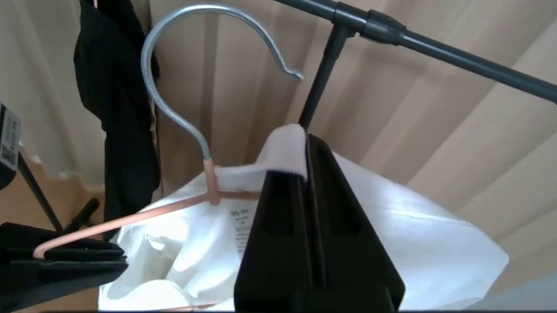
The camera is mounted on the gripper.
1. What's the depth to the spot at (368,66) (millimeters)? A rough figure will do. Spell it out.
Six hundred forty-three millimetres.
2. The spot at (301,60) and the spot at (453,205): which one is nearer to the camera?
The spot at (301,60).
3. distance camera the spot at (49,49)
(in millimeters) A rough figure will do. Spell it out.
Seven hundred eighty millimetres.
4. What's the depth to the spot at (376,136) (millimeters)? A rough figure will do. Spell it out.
Seven hundred sixty-eight millimetres.
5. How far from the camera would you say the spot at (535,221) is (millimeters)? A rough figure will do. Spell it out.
Eight hundred four millimetres.
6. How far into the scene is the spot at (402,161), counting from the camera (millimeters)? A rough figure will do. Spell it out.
Eight hundred one millimetres.
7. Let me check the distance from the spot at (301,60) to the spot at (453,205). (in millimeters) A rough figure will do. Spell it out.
Six hundred eighteen millimetres.
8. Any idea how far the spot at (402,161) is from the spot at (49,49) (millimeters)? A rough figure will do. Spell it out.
One thousand twelve millimetres.
